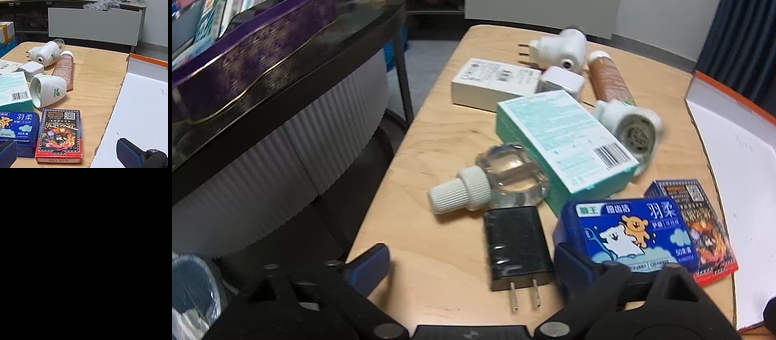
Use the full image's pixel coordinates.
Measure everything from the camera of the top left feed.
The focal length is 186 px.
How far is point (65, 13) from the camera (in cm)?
110.1
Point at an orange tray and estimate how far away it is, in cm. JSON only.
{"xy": [165, 119], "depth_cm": 28.7}
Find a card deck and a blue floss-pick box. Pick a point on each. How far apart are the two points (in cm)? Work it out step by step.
Card deck: pixel (59, 137), depth ≈ 24.0 cm
Blue floss-pick box: pixel (8, 127), depth ≈ 23.3 cm
Gap in the image plane ≈ 6.8 cm
Depth gap = 24.0 − 23.3 = 0.7 cm
Distance = √(gap in the image plane² + depth gap²) = √(6.8² + 0.7²) = 6.8 cm
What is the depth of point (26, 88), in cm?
31.1
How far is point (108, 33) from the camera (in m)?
1.128
